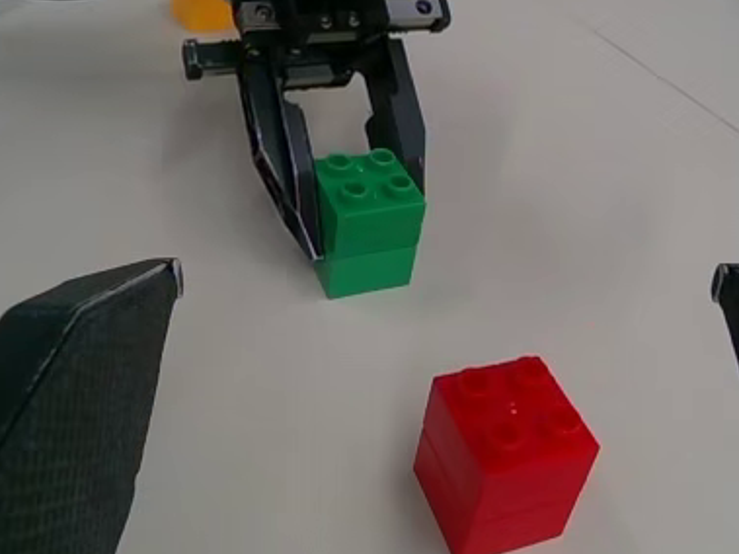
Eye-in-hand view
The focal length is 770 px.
Q1. Give your best guess for how wide the green cube at (369, 197) is. Answer in metres. Answer in JSON.
A1. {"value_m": 0.034}

